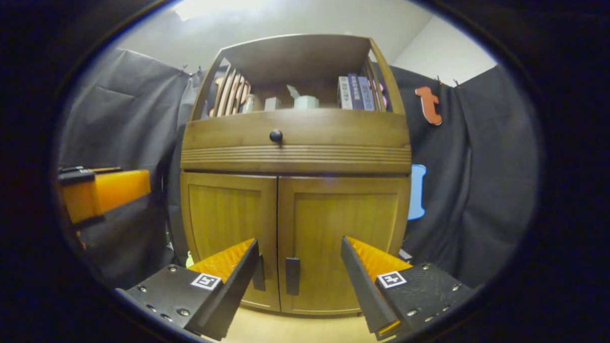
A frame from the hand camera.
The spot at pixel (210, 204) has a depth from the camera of 0.303 metres.
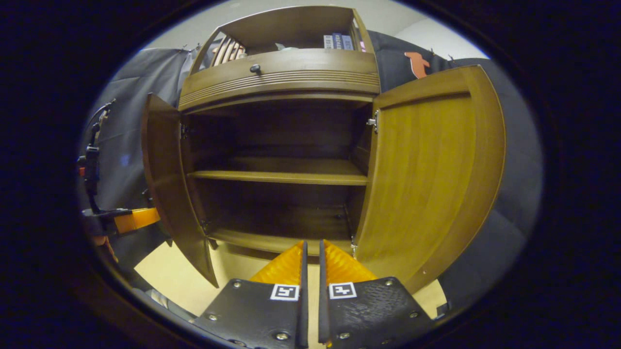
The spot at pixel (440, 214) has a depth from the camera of 0.118 metres.
